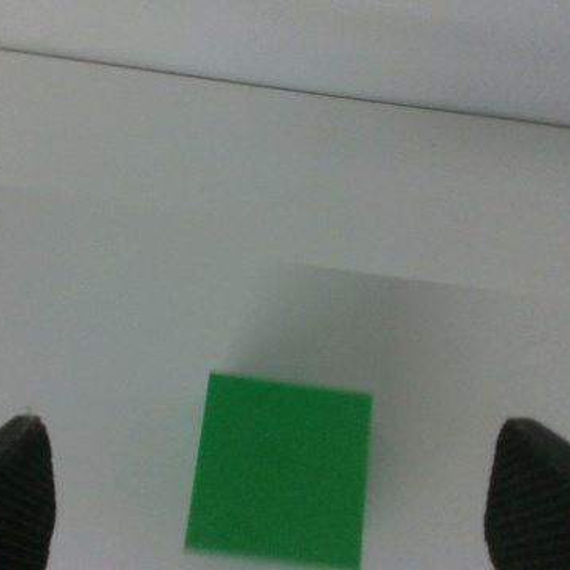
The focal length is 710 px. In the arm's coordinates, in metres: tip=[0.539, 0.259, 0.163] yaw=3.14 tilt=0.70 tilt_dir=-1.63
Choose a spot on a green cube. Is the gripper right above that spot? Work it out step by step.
Green cube: pixel (281, 469)
Spot straight below the gripper: (235, 511)
Gap right in the picture ≈ 0.014 m
Gap up in the picture ≈ 0.012 m
Picture right, in the arm's axes = (cos(yaw), sin(yaw)) = (cos(3.14), sin(3.14)) = (-1.000, 0.002)
Picture up, in the arm's axes = (-sin(yaw), cos(yaw)) = (-0.002, -1.000)
Move = gap right × picture right + gap up × picture up = 0.014 × (-1.000, 0.002) + 0.012 × (-0.002, -1.000) = (-0.014, -0.012) m
Goal = tip + move = (0.539, 0.259) + (-0.014, -0.012) = (0.525, 0.247) m
Distance to move = √((-0.014)² + (-0.012)²) = 0.018 m
Lined up (within 0.02 m)? 0.018 < 0.02, so yes
